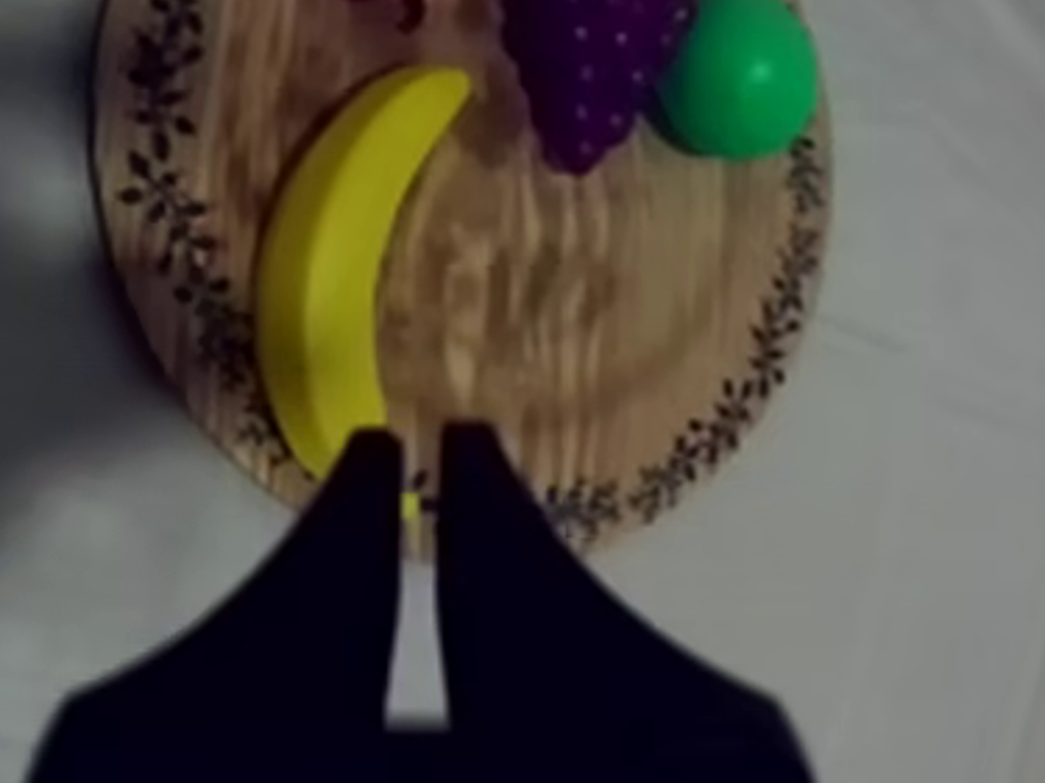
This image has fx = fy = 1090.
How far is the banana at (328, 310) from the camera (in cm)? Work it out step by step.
Physical size ≈ 11.8 cm
Edge pixels: (293, 452), (388, 77)
Size in the image = √((388 − 293)² + (452 − 77)²) = 387 px
Depth = focal length × physical size / size in the image = 1090 × 11.8 / 387 = 33.2 cm
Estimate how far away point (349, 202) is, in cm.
31.2
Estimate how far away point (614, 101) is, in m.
0.36
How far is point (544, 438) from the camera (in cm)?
38.0
